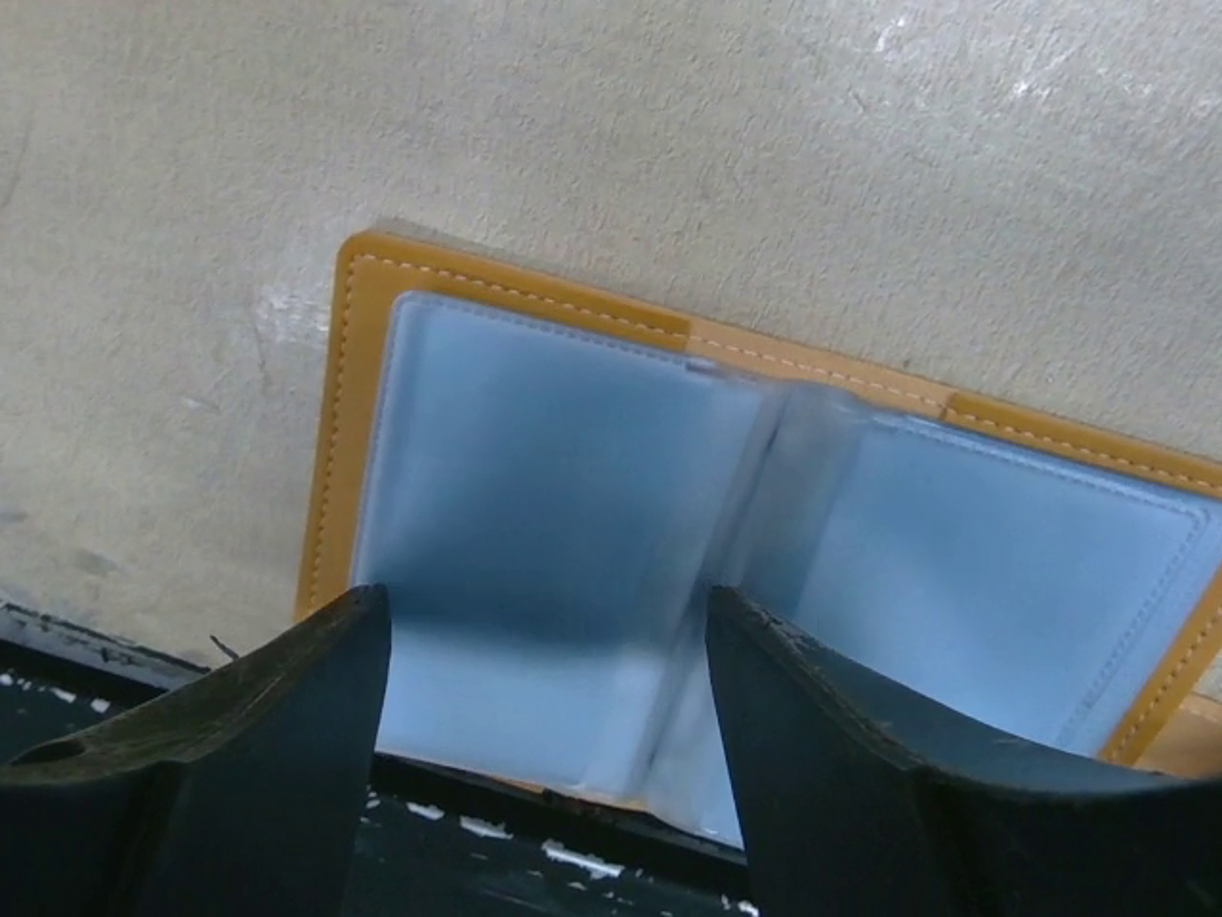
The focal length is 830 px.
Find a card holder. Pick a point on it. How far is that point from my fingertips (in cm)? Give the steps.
Where the fingertips would meet: pixel (546, 617), depth ≈ 14.8 cm
Card holder: pixel (594, 453), depth ≈ 14.1 cm
Ahead = object depth - fingertip depth = 14.1 - 14.8 = -0.7 cm
Right of the fingertips ≈ 0.8 cm
Down from the fingertips ≈ -2.9 cm
Total distance = √(ahead² + right² + down²) = √((-0.7)² + 0.8² + (-2.9)²) = 3.1 cm
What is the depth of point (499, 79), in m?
0.126
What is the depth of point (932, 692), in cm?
14.7
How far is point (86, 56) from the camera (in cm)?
13.4
